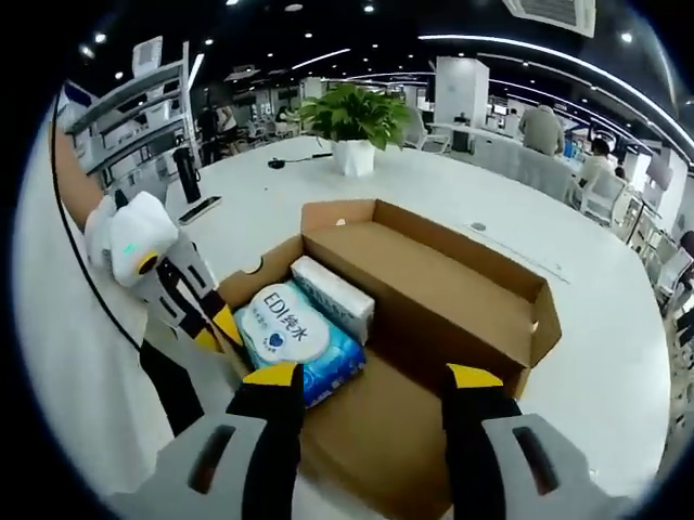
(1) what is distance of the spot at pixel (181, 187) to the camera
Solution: 0.874 metres
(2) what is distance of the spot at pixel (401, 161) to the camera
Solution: 0.877 metres
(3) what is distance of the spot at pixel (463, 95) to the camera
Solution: 3.613 metres
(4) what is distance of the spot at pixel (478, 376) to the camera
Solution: 0.084 metres
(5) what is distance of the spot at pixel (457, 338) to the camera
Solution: 0.185 metres
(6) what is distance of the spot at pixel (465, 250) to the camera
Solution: 0.306 metres
